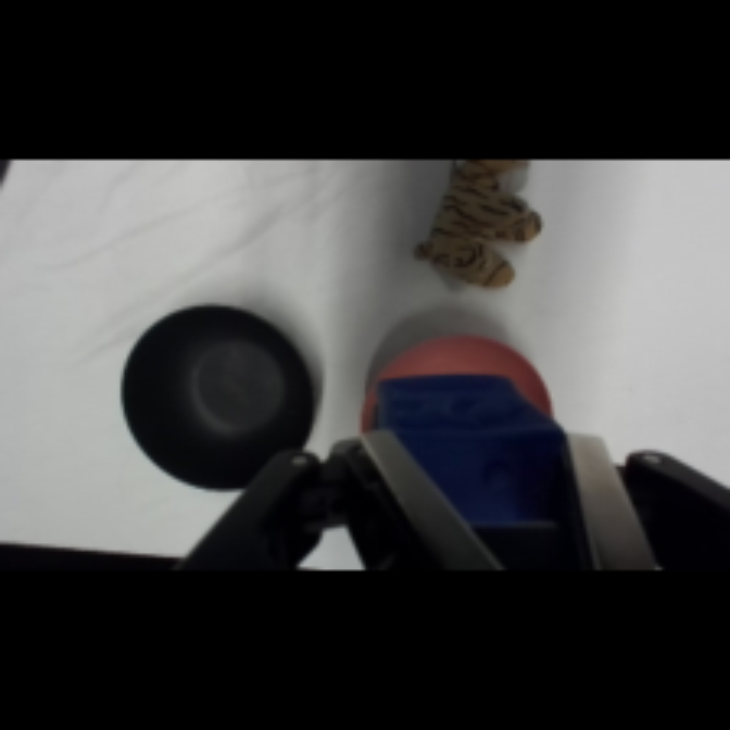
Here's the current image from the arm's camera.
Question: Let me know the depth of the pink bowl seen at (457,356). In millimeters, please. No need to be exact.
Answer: roughly 372 millimeters

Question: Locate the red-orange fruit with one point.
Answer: red-orange fruit not visible

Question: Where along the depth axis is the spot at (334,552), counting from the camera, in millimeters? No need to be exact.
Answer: roughly 449 millimeters

